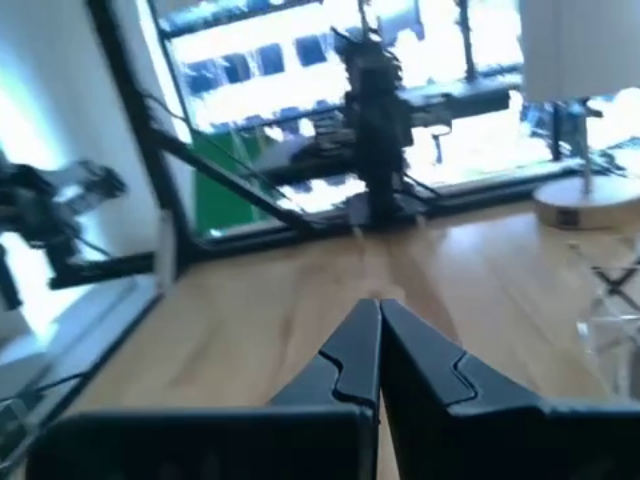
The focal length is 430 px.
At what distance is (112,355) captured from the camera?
535 millimetres

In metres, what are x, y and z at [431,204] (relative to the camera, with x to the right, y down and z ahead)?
(0.189, -0.060, 0.723)

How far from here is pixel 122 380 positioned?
1.572 ft

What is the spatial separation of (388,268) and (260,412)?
1.828 ft

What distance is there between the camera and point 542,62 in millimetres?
509

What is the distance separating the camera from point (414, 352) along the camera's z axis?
0.075 m

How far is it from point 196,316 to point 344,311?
20.8cm

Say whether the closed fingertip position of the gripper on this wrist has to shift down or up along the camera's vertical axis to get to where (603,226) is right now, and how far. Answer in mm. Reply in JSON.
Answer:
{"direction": "up", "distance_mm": 37}

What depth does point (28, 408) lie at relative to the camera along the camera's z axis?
430 mm

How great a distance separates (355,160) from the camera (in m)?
0.708

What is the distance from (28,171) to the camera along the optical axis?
2.334ft

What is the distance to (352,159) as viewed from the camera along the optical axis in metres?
0.706

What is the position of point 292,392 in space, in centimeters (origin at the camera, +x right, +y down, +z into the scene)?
(-0.4, 2.2, 6.2)

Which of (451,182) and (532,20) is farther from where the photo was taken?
(451,182)

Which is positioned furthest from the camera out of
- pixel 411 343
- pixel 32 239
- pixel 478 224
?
pixel 32 239

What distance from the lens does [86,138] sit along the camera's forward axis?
3.361m

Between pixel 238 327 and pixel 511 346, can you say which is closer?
pixel 511 346

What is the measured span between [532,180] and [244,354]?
57.3cm

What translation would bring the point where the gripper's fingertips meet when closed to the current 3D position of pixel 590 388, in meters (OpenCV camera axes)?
(0.187, 0.093, 0.205)

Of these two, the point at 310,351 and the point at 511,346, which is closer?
the point at 511,346

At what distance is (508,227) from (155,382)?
503 mm

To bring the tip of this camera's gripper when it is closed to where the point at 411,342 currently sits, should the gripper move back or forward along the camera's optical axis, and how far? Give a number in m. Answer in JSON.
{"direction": "back", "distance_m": 0.029}

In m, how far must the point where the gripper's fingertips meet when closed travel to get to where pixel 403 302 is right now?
0.399

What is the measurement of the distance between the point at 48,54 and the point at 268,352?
351.7cm

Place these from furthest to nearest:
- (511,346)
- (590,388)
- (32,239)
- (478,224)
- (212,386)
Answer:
(32,239)
(478,224)
(212,386)
(511,346)
(590,388)

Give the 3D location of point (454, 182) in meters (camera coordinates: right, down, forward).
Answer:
(0.257, -0.111, 0.817)

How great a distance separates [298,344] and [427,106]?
0.347 m
